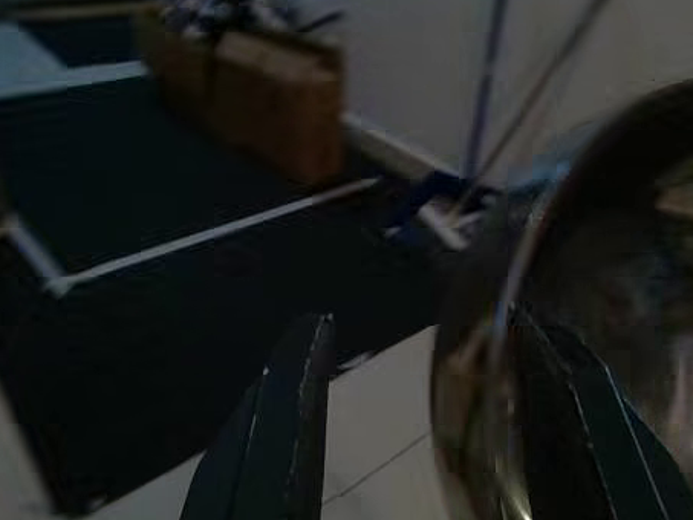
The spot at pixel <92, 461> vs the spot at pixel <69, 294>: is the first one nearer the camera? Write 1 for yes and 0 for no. 1
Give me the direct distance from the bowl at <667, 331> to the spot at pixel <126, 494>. About 93.3 cm
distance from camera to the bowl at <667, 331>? About 18.0 cm
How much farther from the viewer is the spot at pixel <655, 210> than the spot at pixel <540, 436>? About 8.7 cm
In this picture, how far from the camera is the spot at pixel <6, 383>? About 109.0 cm
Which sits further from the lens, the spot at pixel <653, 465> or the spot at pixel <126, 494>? The spot at pixel <126, 494>
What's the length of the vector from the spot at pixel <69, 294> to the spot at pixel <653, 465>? About 135.2 cm
